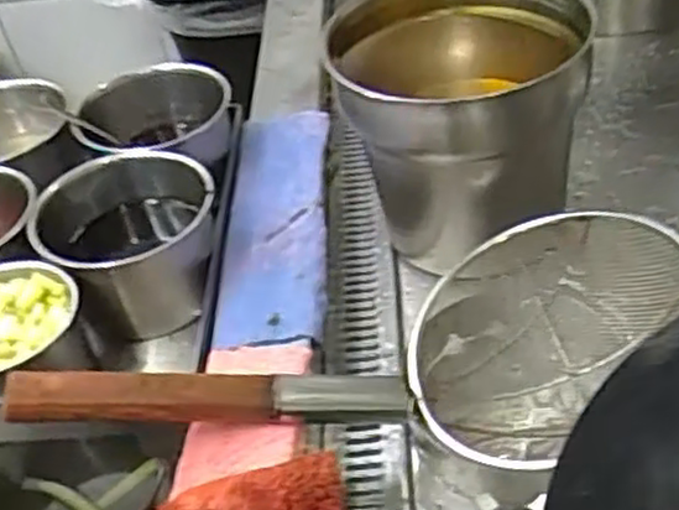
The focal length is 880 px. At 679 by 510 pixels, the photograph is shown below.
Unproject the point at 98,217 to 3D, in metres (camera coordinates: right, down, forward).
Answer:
(-0.234, -0.037, 0.869)

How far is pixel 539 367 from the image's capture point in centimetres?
70.3

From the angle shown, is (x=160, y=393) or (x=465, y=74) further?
(x=465, y=74)

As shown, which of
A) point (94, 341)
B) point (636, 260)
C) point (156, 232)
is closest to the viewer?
point (636, 260)

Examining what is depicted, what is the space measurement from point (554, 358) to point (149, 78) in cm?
55.0

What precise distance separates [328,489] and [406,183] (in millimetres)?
416

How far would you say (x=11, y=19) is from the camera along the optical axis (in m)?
2.339

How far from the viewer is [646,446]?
44.0cm

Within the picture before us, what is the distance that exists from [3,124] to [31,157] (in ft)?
0.471

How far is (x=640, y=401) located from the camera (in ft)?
1.443

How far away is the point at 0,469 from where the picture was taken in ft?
3.981

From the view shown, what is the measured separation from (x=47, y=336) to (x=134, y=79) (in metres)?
0.385

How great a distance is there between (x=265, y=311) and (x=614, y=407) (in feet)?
1.252

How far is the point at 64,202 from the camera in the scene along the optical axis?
0.844 m

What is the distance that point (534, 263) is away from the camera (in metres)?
0.757

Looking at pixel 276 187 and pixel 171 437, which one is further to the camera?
pixel 276 187

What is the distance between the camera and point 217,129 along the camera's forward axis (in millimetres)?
918

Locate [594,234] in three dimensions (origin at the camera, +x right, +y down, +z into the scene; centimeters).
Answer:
(21.2, -1.7, 72.0)

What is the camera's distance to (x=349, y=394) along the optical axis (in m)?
0.659

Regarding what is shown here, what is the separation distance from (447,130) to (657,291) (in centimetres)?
21.5

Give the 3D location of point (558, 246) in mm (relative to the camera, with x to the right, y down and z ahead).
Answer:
(187, -7, 741)

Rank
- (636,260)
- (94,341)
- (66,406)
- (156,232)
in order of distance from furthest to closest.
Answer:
1. (156,232)
2. (94,341)
3. (636,260)
4. (66,406)

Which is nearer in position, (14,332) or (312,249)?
(14,332)
